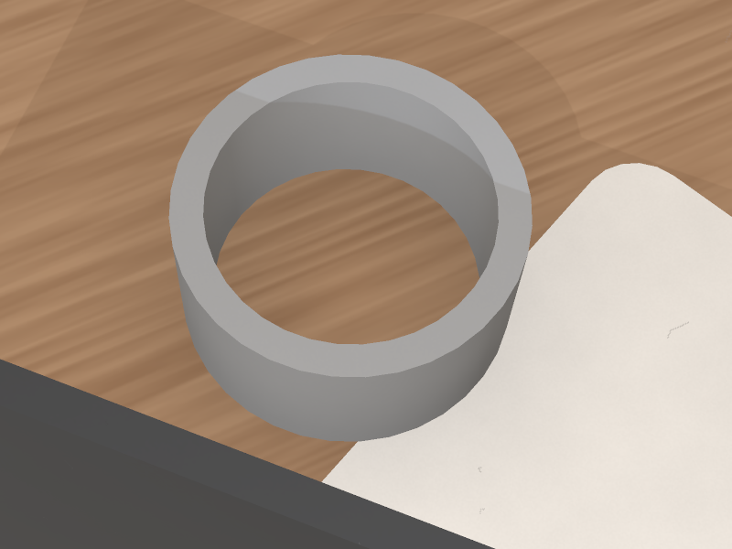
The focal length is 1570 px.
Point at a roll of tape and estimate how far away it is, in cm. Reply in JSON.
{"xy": [366, 135], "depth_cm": 44.4}
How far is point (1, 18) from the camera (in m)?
0.481
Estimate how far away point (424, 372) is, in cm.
39.0
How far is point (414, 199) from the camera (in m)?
0.459
